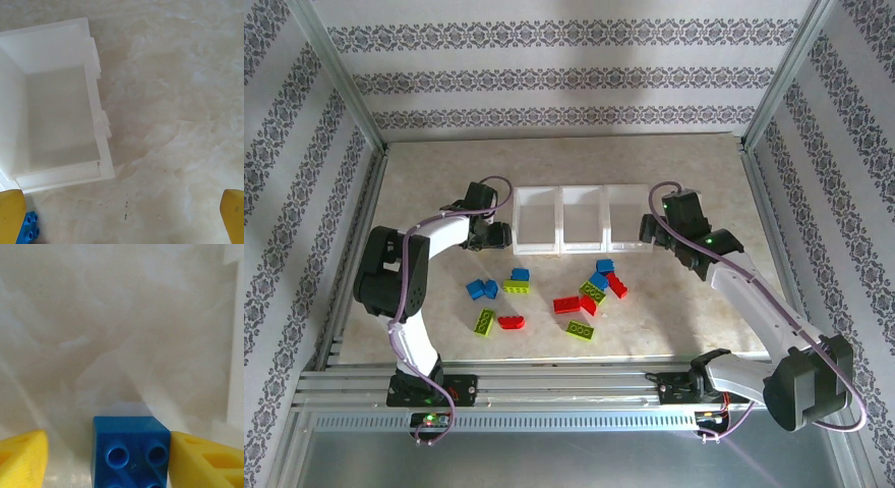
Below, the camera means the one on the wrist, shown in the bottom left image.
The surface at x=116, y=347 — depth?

96 millimetres

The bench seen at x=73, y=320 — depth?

91 millimetres

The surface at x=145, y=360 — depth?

100 millimetres

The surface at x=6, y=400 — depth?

88 millimetres

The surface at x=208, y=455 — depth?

73 millimetres

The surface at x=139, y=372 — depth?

100 millimetres

